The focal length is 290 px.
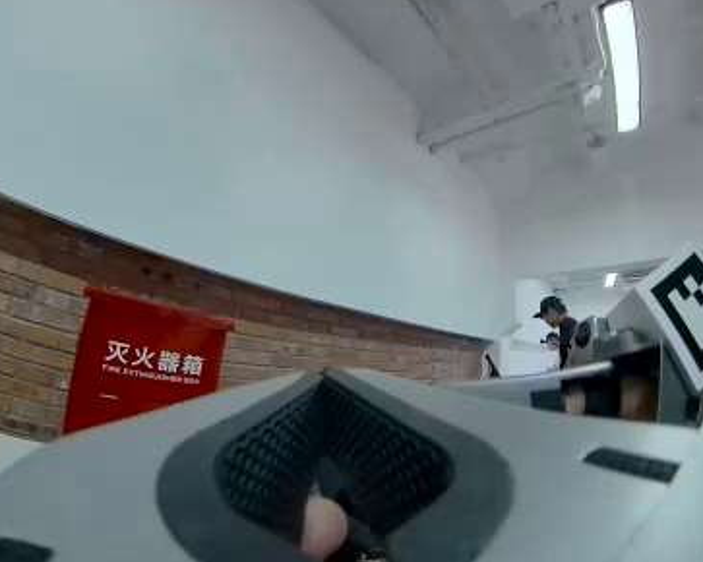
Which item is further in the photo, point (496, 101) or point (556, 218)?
point (556, 218)

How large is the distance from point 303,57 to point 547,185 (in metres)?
3.34

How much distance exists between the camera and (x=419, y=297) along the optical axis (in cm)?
192.1

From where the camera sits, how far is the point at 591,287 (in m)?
3.71

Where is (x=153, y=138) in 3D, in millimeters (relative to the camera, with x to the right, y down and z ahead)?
(-637, -440, 740)

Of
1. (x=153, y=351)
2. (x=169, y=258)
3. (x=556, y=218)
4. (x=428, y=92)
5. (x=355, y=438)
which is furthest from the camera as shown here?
(x=556, y=218)

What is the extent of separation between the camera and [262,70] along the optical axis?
104.7 centimetres

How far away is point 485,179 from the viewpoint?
3168 millimetres

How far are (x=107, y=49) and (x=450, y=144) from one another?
2.30m

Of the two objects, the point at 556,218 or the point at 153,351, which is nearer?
the point at 153,351

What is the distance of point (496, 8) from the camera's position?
135.2 centimetres

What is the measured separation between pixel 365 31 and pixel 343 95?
23.60 inches

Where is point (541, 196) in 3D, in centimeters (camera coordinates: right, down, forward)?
(237.7, -95.7, 322.3)

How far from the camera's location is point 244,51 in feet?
3.20

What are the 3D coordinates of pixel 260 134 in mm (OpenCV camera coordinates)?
(-368, -589, 1049)

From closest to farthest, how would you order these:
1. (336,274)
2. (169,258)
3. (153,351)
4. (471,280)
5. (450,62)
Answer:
(153,351), (169,258), (336,274), (450,62), (471,280)

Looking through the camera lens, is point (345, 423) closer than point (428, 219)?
Yes

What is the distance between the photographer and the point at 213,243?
3.011 ft

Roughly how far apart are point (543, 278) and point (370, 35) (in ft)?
10.19

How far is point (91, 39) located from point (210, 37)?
47.8 cm

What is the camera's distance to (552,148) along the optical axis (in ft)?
8.53

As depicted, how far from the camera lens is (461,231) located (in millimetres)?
2580

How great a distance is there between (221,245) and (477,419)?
3.271 ft
